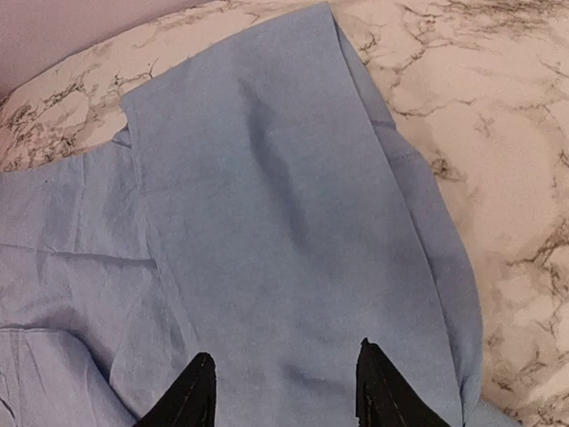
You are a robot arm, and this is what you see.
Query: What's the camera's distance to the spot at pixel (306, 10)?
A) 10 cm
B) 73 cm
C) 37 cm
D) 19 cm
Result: D)
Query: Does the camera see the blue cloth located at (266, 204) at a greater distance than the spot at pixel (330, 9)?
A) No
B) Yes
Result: A)
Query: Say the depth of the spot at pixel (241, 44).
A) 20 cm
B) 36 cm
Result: A)
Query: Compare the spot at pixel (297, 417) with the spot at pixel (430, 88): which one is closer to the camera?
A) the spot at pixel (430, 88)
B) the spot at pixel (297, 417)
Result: B)
